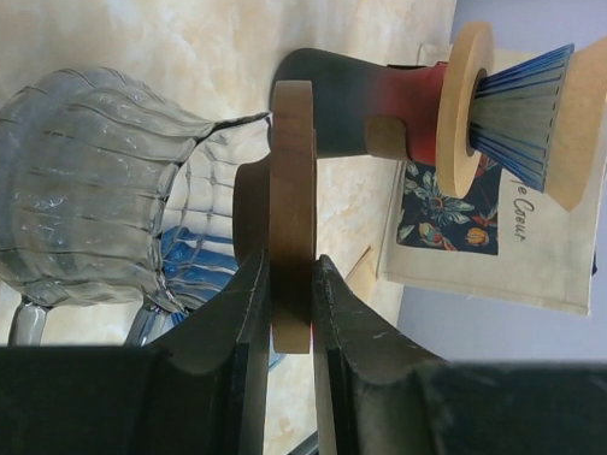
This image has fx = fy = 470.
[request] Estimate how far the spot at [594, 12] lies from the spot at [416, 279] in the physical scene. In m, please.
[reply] They're about 0.53 m apart.
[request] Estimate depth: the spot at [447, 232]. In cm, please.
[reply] About 63 cm from the camera.
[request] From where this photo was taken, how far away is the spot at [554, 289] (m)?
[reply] Around 0.57 m.
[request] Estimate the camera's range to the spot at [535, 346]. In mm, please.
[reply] The camera is 781 mm from the spot at [535, 346].
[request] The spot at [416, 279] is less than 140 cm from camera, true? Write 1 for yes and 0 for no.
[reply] 1
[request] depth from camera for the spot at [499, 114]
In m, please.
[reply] 0.29 m or so.
